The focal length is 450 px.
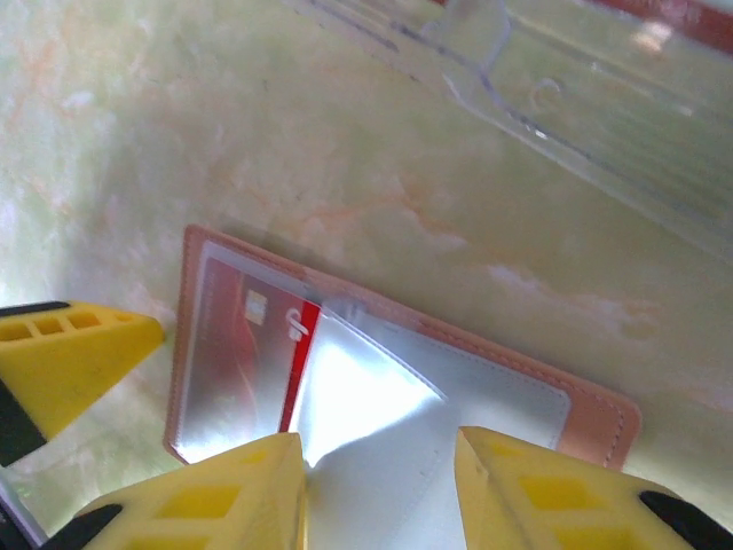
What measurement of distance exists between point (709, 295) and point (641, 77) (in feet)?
0.17

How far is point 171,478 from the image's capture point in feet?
0.23

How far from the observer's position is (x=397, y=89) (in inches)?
5.15

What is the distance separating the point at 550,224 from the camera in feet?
0.37

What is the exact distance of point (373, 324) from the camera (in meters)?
0.14

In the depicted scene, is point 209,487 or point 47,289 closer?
point 209,487

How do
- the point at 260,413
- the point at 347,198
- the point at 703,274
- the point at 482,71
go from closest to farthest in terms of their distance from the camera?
the point at 703,274 < the point at 482,71 < the point at 347,198 < the point at 260,413

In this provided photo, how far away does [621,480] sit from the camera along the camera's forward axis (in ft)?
0.22

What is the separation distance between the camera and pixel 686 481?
0.10 metres

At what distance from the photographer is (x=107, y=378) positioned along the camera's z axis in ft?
0.61

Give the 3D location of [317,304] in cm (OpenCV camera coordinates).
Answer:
(-1.7, 0.9, 14.5)

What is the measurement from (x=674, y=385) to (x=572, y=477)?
4.8cm

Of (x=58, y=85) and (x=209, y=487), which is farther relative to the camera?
(x=58, y=85)

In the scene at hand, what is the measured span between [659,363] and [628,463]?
0.03m

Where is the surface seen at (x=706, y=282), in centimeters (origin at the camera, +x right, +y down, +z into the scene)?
(7.3, 0.1, 9.5)

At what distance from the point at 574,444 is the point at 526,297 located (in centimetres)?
3.8

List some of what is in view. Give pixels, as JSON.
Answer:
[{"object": "clear leaf", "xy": [371, 395]}]

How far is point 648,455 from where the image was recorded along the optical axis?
0.340 feet
